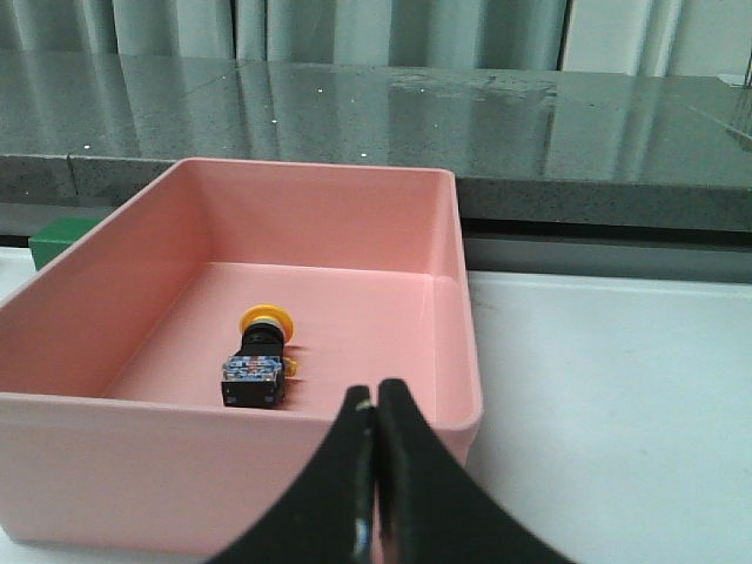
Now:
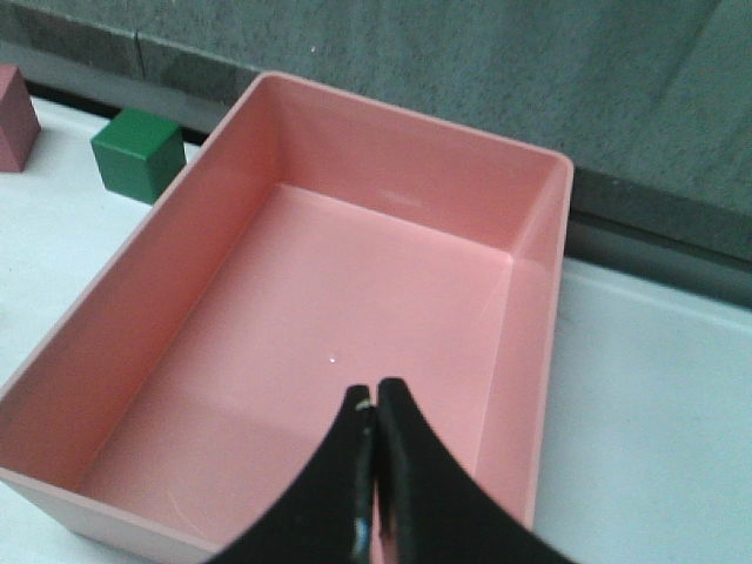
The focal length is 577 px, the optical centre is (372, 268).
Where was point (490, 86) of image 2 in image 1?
[376, 150]
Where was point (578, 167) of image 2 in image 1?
[459, 177]
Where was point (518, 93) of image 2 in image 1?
[400, 150]
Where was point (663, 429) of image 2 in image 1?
[599, 365]
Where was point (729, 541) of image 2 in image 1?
[688, 431]
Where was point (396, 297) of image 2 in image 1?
[334, 317]
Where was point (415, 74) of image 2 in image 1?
[313, 150]
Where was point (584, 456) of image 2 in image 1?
[534, 395]
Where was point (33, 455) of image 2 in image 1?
out of view
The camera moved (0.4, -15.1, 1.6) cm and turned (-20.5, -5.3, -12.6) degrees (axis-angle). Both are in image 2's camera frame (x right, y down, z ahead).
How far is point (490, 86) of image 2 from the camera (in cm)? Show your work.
Same point in image 1: (376, 150)
Lens distortion: small
Corrected for the turn = (376, 150) rotated by (20.5, 5.3, 12.6) degrees = (490, -82)
Shift in y = -82 - 86 = -168 px
Pixels from centre = -82 - 268 = -350 px
Depth = (focal length * move down - pixels from centre * move ahead) / shift = (577 * (-15.1) - (-350) * 1.6) / (-168) = (-8712.7 - (-560)) / (-168) = -8152.7 / (-168) = 48.5 cm
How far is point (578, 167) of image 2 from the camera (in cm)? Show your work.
Same point in image 1: (459, 177)
Lens distortion: small
Corrected for the turn = (459, 177) rotated by (20.5, 5.3, 12.6) degrees = (575, -28)
Shift in y = -28 - 167 = -195 px
Pixels from centre = -28 - 268 = -296 px
Depth = (focal length * move down - pixels from centre * move ahead) / shift = (577 * (-15.1) - (-296) * 1.6) / (-195) = (-8712.7 - (-473.6)) / (-195) = -8239.1 / (-195) = 42.3 cm
